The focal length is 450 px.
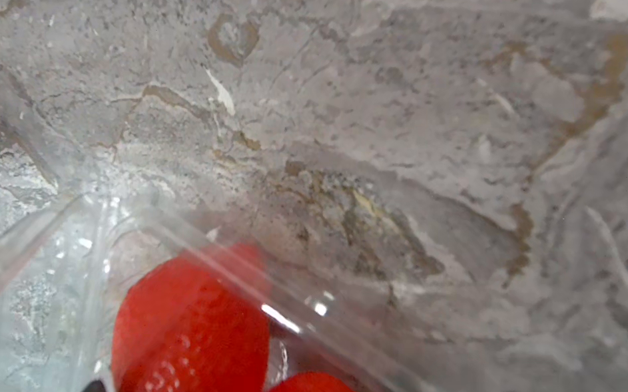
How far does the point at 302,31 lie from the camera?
10.2 centimetres

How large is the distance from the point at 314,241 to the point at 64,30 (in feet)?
0.329

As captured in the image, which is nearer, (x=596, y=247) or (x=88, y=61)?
(x=596, y=247)

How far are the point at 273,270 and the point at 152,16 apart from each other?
0.242 ft

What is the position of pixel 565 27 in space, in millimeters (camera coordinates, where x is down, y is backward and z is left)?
(-29, -85, -44)

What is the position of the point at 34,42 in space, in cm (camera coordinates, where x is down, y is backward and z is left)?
(-4.9, -13.6, 9.5)

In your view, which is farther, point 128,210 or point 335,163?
point 128,210

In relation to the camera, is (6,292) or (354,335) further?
(6,292)

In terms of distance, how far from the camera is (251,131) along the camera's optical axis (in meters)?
0.114

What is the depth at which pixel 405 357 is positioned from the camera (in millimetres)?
116

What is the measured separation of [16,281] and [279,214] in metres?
0.133

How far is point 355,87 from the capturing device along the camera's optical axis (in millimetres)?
101

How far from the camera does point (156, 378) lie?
0.096 m

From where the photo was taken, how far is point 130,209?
139 millimetres

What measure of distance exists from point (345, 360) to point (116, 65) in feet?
0.333

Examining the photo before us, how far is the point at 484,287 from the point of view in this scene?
104 mm

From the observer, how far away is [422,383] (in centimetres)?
11.6
